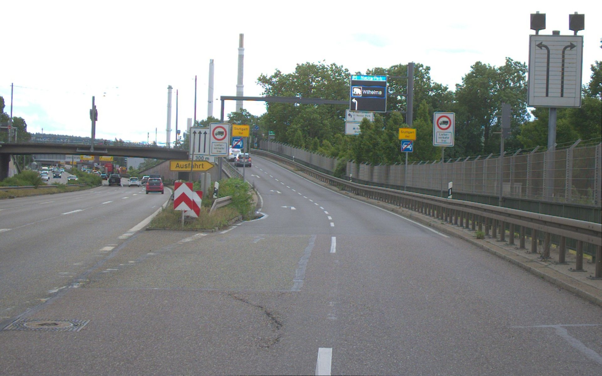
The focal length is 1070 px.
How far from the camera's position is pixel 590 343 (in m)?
10.2

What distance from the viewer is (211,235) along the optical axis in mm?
27204

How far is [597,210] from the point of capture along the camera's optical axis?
19069 mm

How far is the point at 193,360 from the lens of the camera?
8.80 meters

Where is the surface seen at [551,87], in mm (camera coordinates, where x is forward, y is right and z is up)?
(25263, 5952, 2264)

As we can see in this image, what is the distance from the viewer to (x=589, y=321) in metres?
11.8

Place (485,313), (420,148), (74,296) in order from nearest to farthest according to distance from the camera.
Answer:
(485,313)
(74,296)
(420,148)

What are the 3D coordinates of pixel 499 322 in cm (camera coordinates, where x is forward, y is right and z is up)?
(1158, 216, -148)

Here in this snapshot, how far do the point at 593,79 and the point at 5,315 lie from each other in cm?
1743

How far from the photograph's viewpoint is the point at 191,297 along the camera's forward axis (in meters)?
13.2

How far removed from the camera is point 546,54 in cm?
2527

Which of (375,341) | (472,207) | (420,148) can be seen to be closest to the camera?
(375,341)

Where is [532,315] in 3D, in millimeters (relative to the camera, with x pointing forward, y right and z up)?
(12250, 2667, -1483)

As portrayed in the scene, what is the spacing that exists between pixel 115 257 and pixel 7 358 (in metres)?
10.7

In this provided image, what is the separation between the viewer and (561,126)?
34869 mm

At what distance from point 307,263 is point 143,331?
881 cm

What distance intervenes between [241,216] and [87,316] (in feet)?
82.6

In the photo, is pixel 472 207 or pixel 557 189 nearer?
pixel 557 189

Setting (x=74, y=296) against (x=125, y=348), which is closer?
(x=125, y=348)

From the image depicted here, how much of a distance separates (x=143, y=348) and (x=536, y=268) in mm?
10204

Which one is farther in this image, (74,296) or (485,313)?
(74,296)

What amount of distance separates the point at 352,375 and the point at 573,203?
50.0 ft

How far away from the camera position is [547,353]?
9.51m
